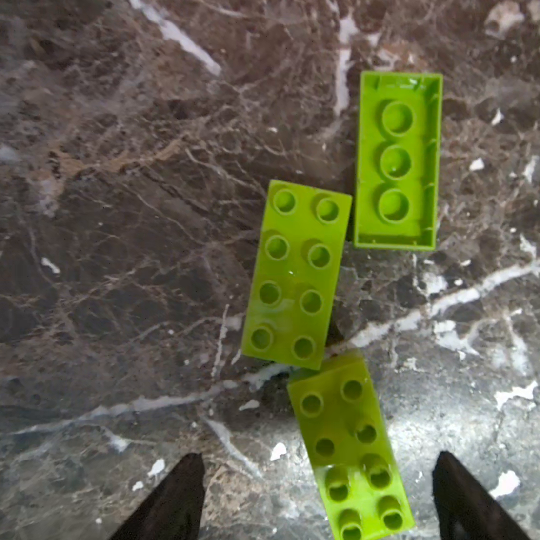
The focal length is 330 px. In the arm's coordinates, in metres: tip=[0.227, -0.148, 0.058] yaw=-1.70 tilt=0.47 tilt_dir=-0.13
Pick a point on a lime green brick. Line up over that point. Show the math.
Lime green brick: pixel (350, 451)
Spot straight below the gripper: (311, 425)
Offset right in the picture ~ 0.014 m
Offset up in the picture ~ -0.010 m
Picture right, in the arm's axes = (cos(yaw), sin(yaw)) = (cos(-1.70), sin(-1.70)) = (-0.129, -0.992)
Picture up, in the arm's axes = (-sin(yaw), cos(yaw)) = (0.992, -0.129)
Move = offset right * picture right + offset up * picture up = 0.014 * (-0.129, -0.992) + (-0.010) * (0.992, -0.129) = (-0.012, -0.013) m
Goal = tip + move = (0.227, -0.148) + (-0.012, -0.013) = (0.215, -0.161) m
Length of the move = sqrt((-0.012)**2 + (-0.013)**2) = 0.018 m
Lined up before the move (within 0.02 m)? 0.018 < 0.02, so yes
